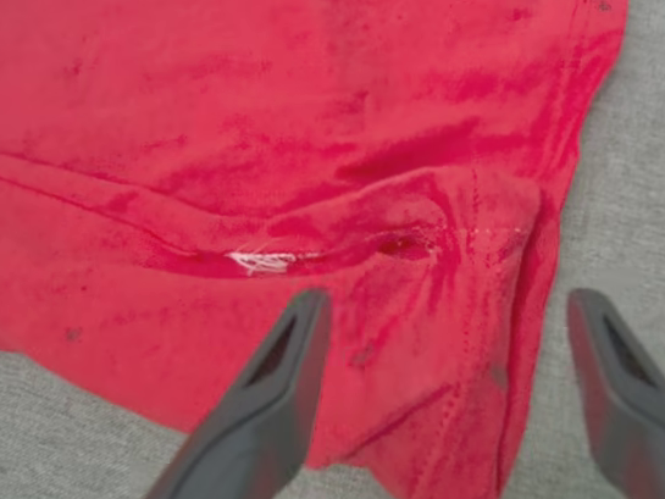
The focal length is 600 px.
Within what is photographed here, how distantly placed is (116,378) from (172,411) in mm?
18

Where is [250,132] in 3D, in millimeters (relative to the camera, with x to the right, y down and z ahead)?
(-25, -37, 199)

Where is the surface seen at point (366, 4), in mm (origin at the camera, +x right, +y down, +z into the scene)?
(13, -88, 220)

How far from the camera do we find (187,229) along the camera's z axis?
7.19 inches

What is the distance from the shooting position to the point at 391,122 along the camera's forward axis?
0.19 meters

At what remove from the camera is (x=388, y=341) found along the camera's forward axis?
0.501ft

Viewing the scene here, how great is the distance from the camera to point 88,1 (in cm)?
24.1

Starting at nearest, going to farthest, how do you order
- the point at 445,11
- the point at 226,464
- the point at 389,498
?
the point at 226,464
the point at 389,498
the point at 445,11

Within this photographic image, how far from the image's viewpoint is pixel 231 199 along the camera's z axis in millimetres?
189

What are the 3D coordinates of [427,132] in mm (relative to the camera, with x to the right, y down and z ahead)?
(29, -36, 184)

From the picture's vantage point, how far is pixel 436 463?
14.3 cm

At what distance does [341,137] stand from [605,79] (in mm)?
92

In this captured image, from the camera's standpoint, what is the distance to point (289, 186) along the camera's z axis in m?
0.18

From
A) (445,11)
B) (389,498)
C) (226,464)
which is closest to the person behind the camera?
(226,464)

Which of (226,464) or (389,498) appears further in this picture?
(389,498)

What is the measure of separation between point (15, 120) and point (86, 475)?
0.12 m

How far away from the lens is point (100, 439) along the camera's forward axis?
0.17 meters

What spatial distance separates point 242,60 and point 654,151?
5.55 inches

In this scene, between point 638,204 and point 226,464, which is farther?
point 638,204

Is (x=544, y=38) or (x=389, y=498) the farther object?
(x=544, y=38)

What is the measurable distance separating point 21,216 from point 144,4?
0.09m

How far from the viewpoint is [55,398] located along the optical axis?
0.18 m

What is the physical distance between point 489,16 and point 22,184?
0.532ft
